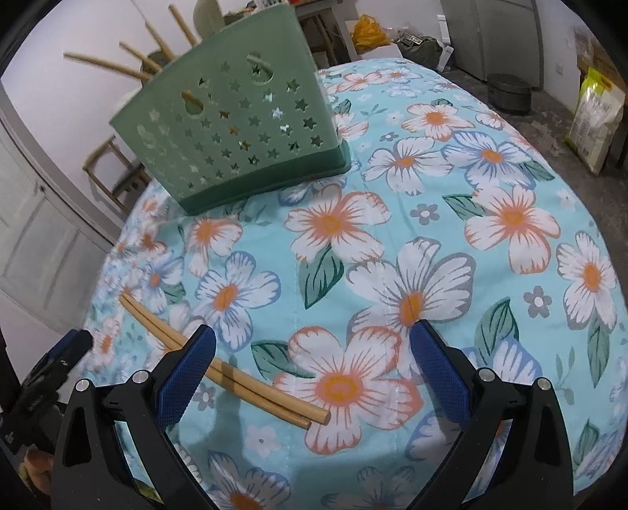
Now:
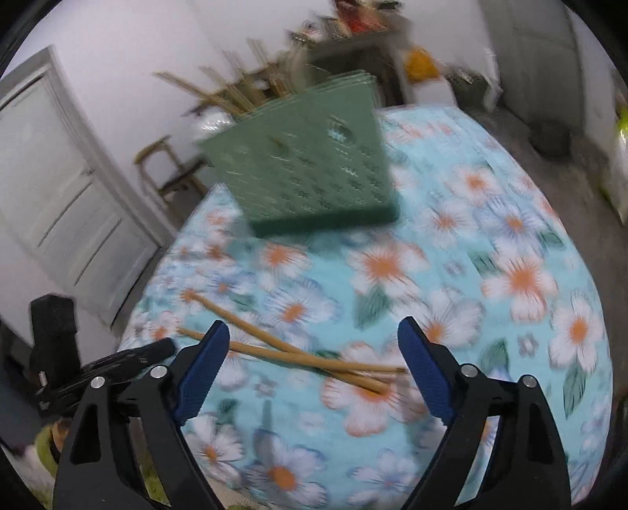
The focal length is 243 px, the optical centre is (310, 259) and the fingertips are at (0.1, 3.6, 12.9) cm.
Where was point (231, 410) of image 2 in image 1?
[176, 428]
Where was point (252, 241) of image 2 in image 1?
[181, 221]
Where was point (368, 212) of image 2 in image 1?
[307, 162]
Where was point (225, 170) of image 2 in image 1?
[144, 145]
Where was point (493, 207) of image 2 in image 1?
[462, 140]
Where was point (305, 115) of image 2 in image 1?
[215, 56]
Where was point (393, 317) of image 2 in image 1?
[352, 287]
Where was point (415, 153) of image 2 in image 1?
[361, 99]
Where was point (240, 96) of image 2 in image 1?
[154, 62]
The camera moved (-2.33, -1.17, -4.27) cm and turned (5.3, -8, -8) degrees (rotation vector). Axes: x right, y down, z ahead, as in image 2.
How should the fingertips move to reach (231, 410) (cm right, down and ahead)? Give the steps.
In image 1: (176, 428)
Lens distortion: too large to triangulate
Estimated depth: about 15.3 cm
Right of the camera: about -6.1 cm
Down from the camera: about 11.7 cm
From the fingertips = (right, down, depth) - fingertips = (-6.1, 11.7, 15.3) - (0.1, 3.6, 12.9) = (-6.2, 8.1, 2.4) cm
Between the fingers? no
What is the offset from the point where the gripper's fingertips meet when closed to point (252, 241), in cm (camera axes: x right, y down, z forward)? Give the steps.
In image 1: (181, 221)
Lens distortion: too large to triangulate
Estimated depth: about 27.2 cm
Right of the camera: about -6.7 cm
Down from the camera: about -2.1 cm
From the fingertips = (right, down, depth) - fingertips = (-6.7, -2.1, 27.2) - (0.1, 3.6, 12.9) = (-6.8, -5.7, 14.3) cm
Between the fingers? no
